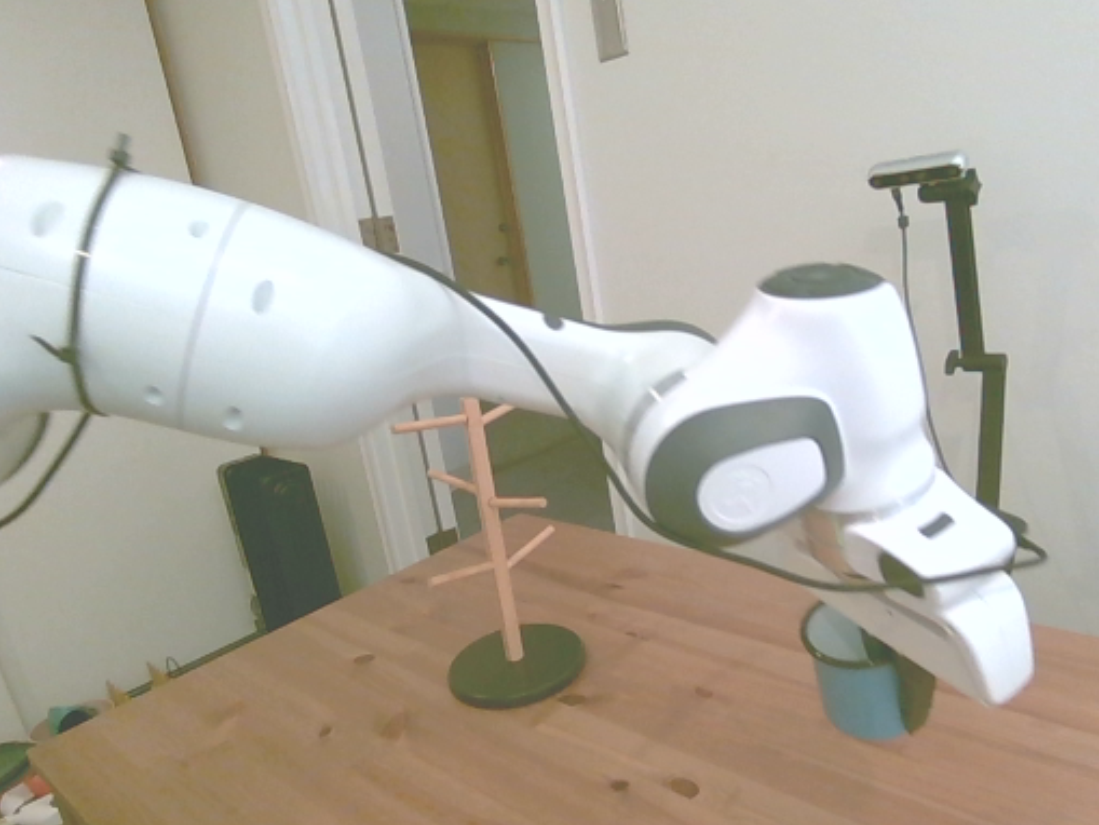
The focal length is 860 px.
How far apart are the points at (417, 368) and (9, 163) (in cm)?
18.5
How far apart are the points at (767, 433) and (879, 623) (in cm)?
19.4
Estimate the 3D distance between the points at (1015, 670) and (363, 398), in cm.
37.7
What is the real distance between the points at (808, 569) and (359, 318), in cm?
36.3
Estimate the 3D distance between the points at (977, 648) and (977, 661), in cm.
1.0
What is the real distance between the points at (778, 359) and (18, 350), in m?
0.33
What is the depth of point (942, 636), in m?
0.49
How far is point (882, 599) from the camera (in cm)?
53.5
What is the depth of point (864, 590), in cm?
54.8
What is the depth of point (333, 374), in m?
0.37
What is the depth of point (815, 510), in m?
0.50
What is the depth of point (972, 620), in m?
0.46
